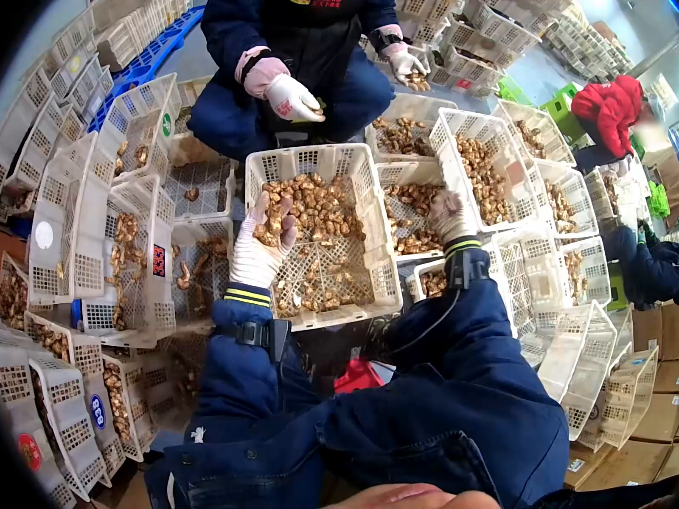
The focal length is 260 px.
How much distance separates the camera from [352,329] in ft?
3.109

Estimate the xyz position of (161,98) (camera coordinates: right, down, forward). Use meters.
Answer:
(-0.806, -0.675, 0.784)

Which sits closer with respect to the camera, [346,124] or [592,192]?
[346,124]

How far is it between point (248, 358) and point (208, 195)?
83.2 centimetres

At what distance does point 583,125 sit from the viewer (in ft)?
3.730

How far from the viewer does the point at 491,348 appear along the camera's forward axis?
0.951ft

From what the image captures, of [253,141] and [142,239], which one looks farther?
[142,239]

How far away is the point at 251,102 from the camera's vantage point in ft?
1.863

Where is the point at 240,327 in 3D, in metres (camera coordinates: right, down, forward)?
(-0.152, 0.110, 0.366)

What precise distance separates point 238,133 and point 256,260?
382 mm

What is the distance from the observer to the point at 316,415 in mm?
244

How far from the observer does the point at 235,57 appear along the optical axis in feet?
1.369

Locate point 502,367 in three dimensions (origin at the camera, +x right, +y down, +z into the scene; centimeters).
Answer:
(17.1, 12.3, 21.8)

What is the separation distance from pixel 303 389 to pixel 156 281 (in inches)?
19.25

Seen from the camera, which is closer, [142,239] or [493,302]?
[493,302]

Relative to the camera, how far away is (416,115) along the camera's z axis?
44.60 inches

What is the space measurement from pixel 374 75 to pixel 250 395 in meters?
0.756

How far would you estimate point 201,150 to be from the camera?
932 millimetres

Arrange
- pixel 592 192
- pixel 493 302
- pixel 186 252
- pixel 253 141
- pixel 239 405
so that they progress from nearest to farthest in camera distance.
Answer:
pixel 239 405
pixel 493 302
pixel 253 141
pixel 186 252
pixel 592 192

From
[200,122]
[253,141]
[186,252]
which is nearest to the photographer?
[200,122]

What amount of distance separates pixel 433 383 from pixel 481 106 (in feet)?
6.272

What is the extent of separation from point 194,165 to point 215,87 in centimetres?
57.8

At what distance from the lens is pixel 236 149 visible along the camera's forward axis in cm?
62.4
